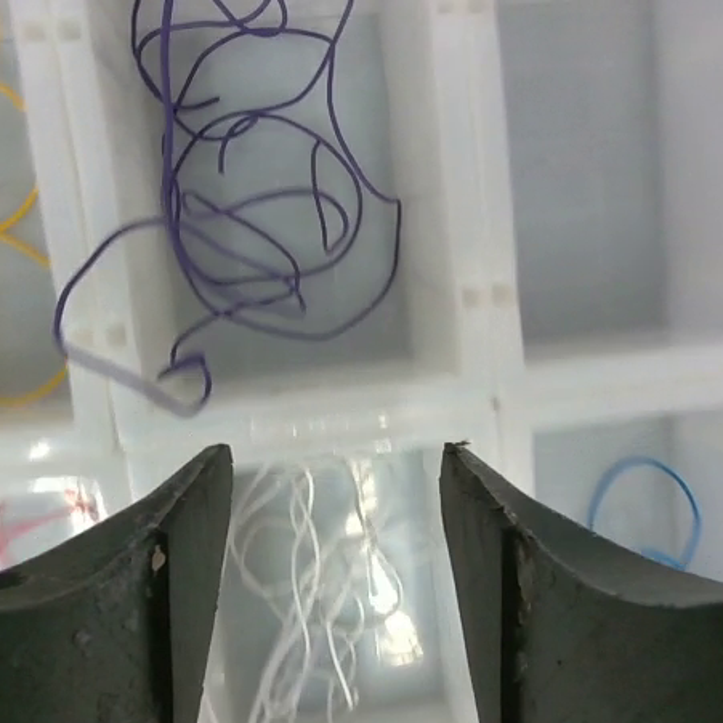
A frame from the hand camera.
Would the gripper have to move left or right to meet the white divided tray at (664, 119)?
It's right for the white divided tray at (664, 119).
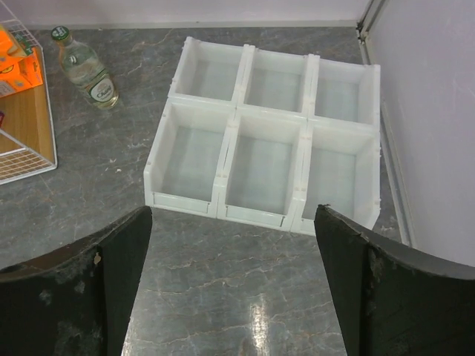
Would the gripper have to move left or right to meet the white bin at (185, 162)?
It's left for the white bin at (185, 162).
